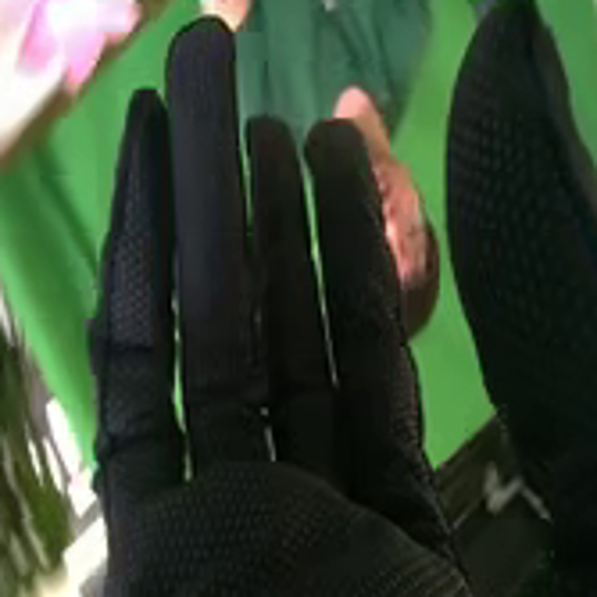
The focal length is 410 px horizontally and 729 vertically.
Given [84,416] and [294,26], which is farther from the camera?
[84,416]

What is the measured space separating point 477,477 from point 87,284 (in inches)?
98.75

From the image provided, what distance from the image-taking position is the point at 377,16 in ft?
2.731

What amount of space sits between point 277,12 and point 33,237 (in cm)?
91.7

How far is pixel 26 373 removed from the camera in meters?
2.341

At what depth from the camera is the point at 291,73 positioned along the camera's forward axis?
815mm

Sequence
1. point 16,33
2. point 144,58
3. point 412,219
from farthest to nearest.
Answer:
point 144,58 > point 412,219 > point 16,33

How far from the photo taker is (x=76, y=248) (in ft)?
4.107

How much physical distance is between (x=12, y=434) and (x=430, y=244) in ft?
8.246

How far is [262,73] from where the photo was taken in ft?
2.726

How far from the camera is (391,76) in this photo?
2.822ft

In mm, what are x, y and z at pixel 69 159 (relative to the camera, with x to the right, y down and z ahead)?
(-726, -249, 1226)

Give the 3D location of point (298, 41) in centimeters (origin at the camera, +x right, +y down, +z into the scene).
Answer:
(-0.1, -29.1, 80.7)

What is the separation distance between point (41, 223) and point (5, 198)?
0.357 feet

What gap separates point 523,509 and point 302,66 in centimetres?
270.5

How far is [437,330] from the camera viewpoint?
1.410m

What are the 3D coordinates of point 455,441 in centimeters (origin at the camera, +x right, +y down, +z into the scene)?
(54.5, 28.0, 144.7)

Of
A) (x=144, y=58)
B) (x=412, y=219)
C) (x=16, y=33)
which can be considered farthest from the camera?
(x=144, y=58)

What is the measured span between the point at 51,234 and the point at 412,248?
110.0cm

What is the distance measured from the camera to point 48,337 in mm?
1237

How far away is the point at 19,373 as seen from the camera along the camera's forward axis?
2310mm

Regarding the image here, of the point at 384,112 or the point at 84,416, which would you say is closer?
the point at 384,112
